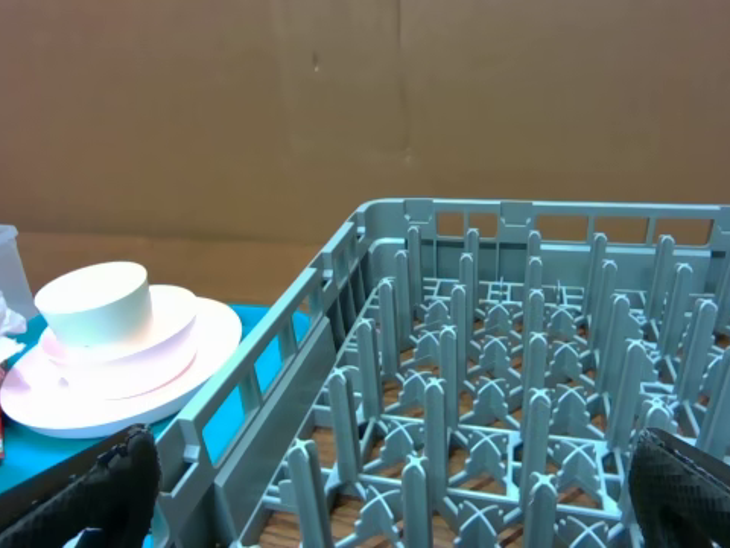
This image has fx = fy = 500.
Point [0, 133] and the dish rack near [596, 213] differ in depth, and the closer of them is the dish rack near [596, 213].
The distance between the lens and point [12, 172] is 816 mm.
The depth at point [641, 227] is 555 mm.
A straight line from the dish rack near [596, 213] to point [0, 133] would be 862 mm long.
Looking through the camera, point [53, 501] is about 70 mm away.
